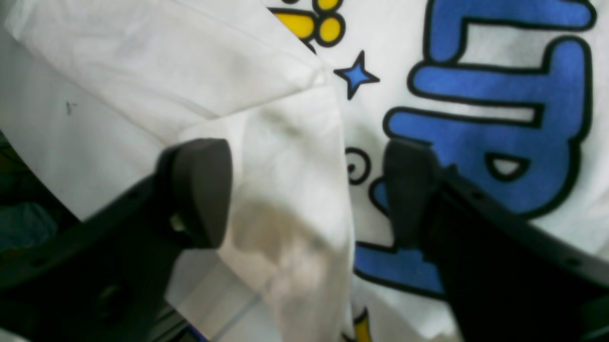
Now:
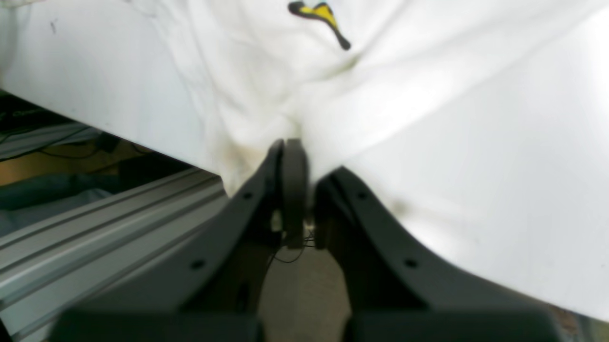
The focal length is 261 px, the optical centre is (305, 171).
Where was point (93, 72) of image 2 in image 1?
[98, 171]
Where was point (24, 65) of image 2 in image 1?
[21, 119]
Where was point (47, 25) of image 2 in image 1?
[67, 107]
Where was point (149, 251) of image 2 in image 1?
out of view
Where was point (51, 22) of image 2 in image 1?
[73, 107]
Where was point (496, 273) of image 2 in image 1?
out of view
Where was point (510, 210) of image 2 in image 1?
out of view
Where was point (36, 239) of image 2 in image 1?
out of view
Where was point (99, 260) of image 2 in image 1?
out of view
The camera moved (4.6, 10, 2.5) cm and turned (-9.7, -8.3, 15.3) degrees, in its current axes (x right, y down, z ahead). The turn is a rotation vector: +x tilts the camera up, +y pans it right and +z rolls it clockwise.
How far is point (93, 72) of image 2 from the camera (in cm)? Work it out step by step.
Match in image 1: (98, 171)
Lens distortion: small
Without the rotation = (98, 171) rotated by (9.7, 8.3, -15.3) degrees = (155, 174)
Parallax in y = 174 - 72 = 102 px
Pixels from centre = 174 - 171 = 3 px
Depth = (focal length * move down - pixels from centre * move ahead) / parallax = (261 * 10 - 3 * 2.5) / 102 = (2610 - 7.5) / 102 = 2602.5 / 102 = 25.5 cm
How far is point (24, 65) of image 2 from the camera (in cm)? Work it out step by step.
Match in image 1: (21, 119)
Lens distortion: too large to triangulate
Depth ~ 31.4 cm
